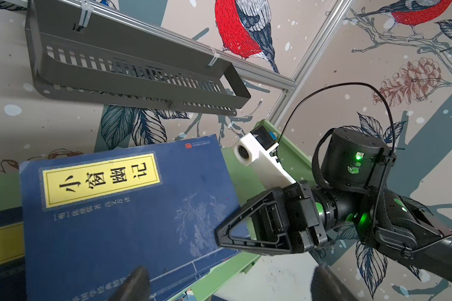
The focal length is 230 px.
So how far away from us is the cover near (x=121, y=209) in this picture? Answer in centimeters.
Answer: 20.2 cm
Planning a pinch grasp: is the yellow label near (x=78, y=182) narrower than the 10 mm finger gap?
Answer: no
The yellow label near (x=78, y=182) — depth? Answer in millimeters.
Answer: 195 mm
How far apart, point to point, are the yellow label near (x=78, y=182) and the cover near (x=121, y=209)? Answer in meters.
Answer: 0.041 m
